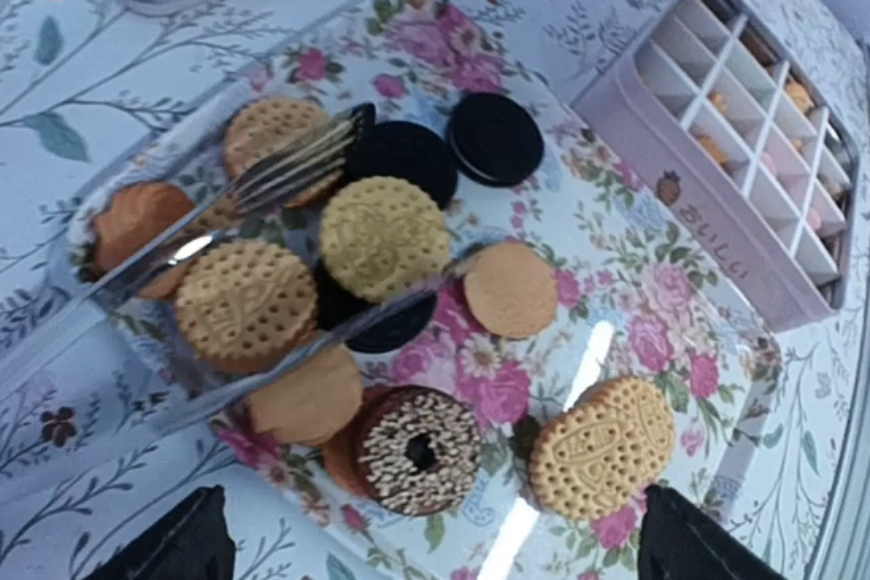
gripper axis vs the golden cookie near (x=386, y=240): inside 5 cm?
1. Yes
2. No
1.
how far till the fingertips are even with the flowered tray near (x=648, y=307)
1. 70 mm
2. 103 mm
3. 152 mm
3.
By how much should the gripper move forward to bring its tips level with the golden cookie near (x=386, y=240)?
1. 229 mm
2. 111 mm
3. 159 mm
2.
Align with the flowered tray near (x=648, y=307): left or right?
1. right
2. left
1.
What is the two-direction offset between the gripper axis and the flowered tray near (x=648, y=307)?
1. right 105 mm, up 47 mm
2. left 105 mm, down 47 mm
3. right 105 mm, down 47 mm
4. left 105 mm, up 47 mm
3.
